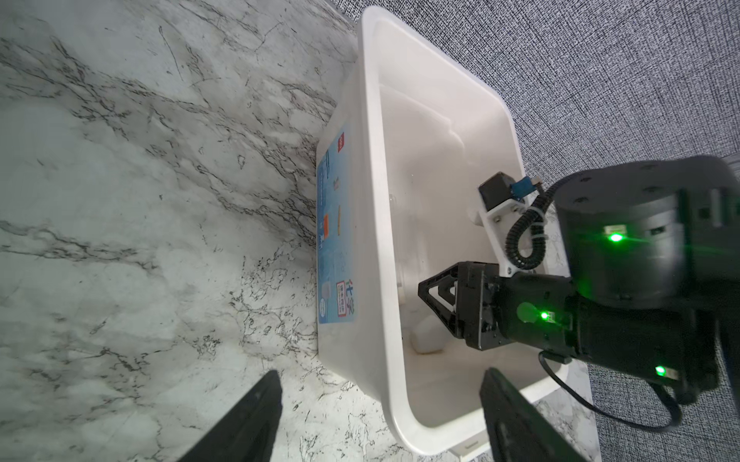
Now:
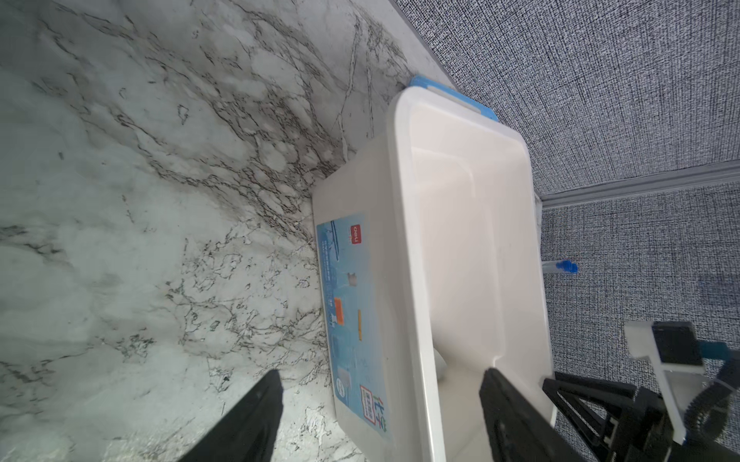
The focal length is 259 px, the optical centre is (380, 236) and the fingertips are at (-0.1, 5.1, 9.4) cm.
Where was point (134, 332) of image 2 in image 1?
[206, 333]
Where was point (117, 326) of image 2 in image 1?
[194, 327]
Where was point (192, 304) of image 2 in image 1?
[249, 311]
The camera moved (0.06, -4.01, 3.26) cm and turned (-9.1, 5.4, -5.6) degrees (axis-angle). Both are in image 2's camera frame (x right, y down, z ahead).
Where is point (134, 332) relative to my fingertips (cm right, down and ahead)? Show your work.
In image 1: (206, 333)
Lens distortion: small
With the camera's turn undone = (206, 333) rotated by (9.1, -5.4, 5.6) degrees = (169, 275)
Disparity in y = 275 - 332 = -57 px
Pixels from centre = 275 - 236 = 39 px
Depth = (focal length * move down - pixels from centre * move ahead) / disparity = (259 * (-4.01) - 39 * 3.26) / (-57) = (-1038.59 - 127.14) / (-57) = -1165.73 / (-57) = 20.5 cm
Right of the camera: about -19.6 cm
Down from the camera: about 7.1 cm
From the fingertips = (right, down, depth) - fingertips = (-19.6, 7.1, 20.5) - (-0.1, 5.1, 9.4) = (-19.5, 2.0, 11.1) cm
Between the fingers? no
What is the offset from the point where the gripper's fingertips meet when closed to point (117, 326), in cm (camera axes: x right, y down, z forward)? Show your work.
In image 1: (194, 327)
Lens distortion: small
With the camera's turn undone = (194, 327) rotated by (9.1, -5.4, 5.6) degrees = (156, 268)
Disparity in y = 268 - 326 = -58 px
Pixels from centre = 268 - 236 = 32 px
Depth = (focal length * move down - pixels from centre * move ahead) / disparity = (259 * (-4.01) - 32 * 3.26) / (-58) = (-1038.59 - 104.32) / (-58) = -1142.91 / (-58) = 19.7 cm
Right of the camera: about -20.1 cm
Down from the camera: about 6.4 cm
From the fingertips = (right, down, depth) - fingertips = (-20.1, 6.4, 19.7) - (-0.1, 5.1, 9.4) = (-20.0, 1.3, 10.3) cm
Between the fingers? no
